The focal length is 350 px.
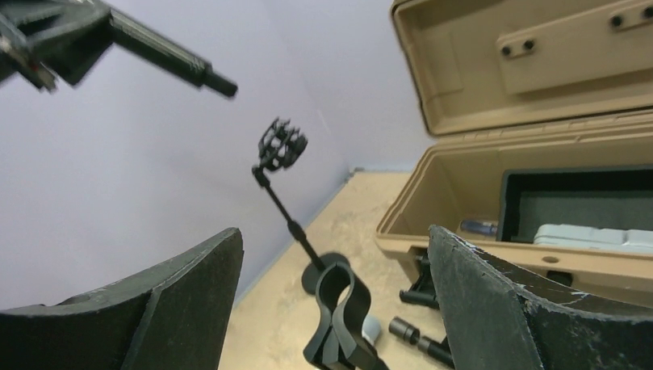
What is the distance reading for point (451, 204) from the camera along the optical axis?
0.627 metres

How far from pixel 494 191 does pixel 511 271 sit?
537 mm

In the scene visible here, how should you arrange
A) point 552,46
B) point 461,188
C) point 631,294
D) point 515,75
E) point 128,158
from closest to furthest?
point 631,294, point 552,46, point 515,75, point 461,188, point 128,158

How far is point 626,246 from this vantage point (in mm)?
320

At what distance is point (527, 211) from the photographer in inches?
20.43

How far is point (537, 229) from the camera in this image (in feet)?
1.647

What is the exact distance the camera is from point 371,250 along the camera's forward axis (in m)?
0.732

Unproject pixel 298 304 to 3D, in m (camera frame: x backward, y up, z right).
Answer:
(-0.704, -0.240, -0.055)

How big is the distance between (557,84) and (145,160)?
747 millimetres

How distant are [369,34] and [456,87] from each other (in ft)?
0.913

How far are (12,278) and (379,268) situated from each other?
648 mm

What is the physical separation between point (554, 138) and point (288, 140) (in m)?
0.397

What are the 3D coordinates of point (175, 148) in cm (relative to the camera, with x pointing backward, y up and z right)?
(-77.4, 8.0, -33.0)

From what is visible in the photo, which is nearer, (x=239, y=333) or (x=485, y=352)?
(x=485, y=352)

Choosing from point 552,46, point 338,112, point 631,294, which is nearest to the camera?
point 631,294

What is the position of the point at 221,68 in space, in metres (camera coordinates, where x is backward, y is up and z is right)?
(-0.833, 0.272, -0.246)

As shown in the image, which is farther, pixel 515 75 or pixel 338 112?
pixel 338 112

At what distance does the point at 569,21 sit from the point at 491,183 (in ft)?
0.812

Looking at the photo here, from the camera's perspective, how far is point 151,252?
2.461ft

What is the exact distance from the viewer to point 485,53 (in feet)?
1.696

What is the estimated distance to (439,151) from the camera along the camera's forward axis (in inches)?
23.21

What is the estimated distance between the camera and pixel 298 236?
2.204 feet

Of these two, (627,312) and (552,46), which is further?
(552,46)
